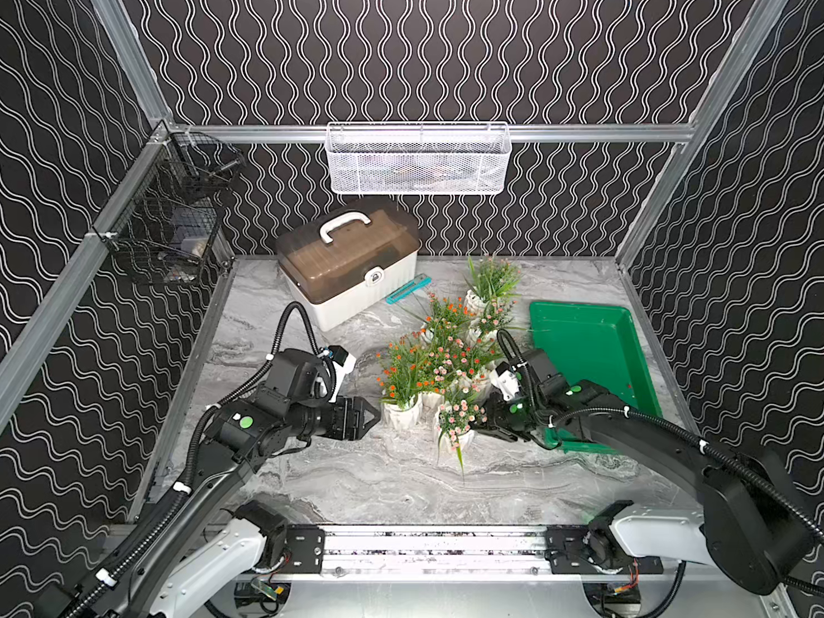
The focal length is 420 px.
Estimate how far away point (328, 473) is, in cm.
84.9
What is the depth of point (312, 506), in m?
0.810
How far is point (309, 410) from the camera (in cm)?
61.8
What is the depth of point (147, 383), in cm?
89.5
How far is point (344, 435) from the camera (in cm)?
63.4
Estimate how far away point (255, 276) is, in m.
1.192
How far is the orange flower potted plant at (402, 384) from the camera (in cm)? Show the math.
True span ≈ 19.1 cm
Edges: (402, 338), (402, 429)
Apparent span = 429 − 338 = 91 px
Depth = focal length × true span / apparent span = 420 × 19.1 / 91 = 88.2 cm
